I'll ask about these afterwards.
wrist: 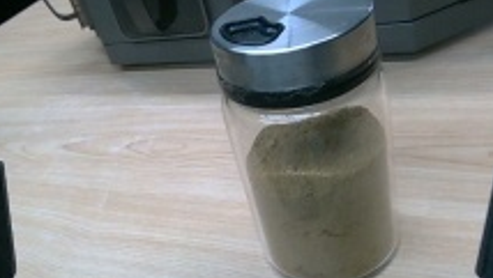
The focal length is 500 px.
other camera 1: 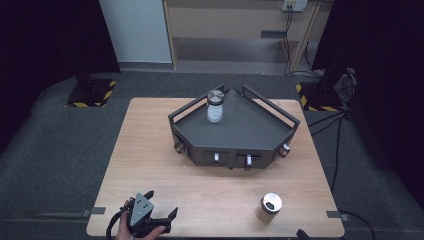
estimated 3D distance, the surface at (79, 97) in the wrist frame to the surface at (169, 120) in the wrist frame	140 millimetres
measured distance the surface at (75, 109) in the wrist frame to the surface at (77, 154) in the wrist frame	92 millimetres
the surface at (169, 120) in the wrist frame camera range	423 millimetres
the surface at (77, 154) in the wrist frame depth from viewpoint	410 millimetres
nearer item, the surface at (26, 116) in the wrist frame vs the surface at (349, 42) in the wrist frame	The surface at (349, 42) in the wrist frame
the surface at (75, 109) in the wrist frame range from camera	485 millimetres
